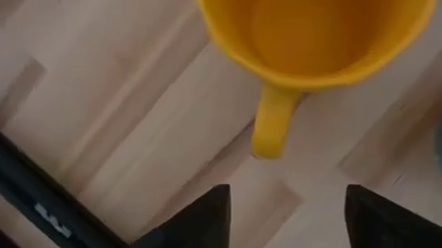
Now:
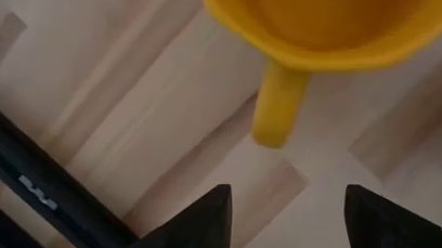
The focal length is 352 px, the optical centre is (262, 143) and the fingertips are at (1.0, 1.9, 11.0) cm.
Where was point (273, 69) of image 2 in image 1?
[267, 92]
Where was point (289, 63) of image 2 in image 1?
[282, 83]
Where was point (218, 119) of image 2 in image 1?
[220, 144]
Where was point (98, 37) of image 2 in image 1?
[110, 77]
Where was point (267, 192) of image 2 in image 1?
[265, 211]
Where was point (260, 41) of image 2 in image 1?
[257, 67]
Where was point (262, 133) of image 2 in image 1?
[260, 148]
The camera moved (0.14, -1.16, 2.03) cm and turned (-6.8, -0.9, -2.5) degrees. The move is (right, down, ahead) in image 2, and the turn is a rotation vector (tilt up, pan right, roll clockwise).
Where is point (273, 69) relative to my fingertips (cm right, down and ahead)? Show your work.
Match in image 1: (267, 92)
Lens distortion: small
Corrected for the turn = (267, 92) rotated by (6.8, 0.9, 2.5) degrees = (276, 49)
Parallax in y = 49 - 69 = -20 px
Pixels from centre = 49 - 143 = -94 px
Depth = (focal length * move down - pixels from centre * move ahead) / parallax = (352 * (-1.16) - (-94) * 2.03) / (-20) = (-408.32 - (-190.82)) / (-20) = -217.5 / (-20) = 10.9 cm
Right of the camera = (x - centre x) * depth / focal length = (273 - 262) * 10.9 / 352 = 0.3 cm
Down from the camera = (y - centre y) * depth / focal length = (69 - 143) * 10.9 / 352 = -2.3 cm
From the fingertips = (right, down, depth) - fingertips = (0.3, -2.3, 10.9) - (1.0, 1.9, 11.0) = (-0.7, -4.2, -0.1) cm
Between the fingers? no
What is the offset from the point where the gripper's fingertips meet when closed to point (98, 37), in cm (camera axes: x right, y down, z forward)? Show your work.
Match in image 1: (110, 77)
Lens distortion: small
Corrected for the turn = (110, 77) rotated by (6.8, 0.9, 2.5) degrees = (116, 26)
Parallax in x = 116 - 98 = 18 px
Pixels from centre = 116 - 262 = -146 px
Depth = (focal length * move right - pixels from centre * move ahead) / parallax = (352 * 0.14 - (-146) * 2.03) / 18 = (49.28 - (-296.38)) / 18 = 345.66 / 18 = 19.2 cm
Right of the camera ~ -9.1 cm
Down from the camera ~ -5.8 cm
From the fingertips = (right, down, depth) - fingertips = (-9.1, -5.8, 19.2) - (1.0, 1.9, 11.0) = (-10.1, -7.7, 8.2) cm
Between the fingers? no
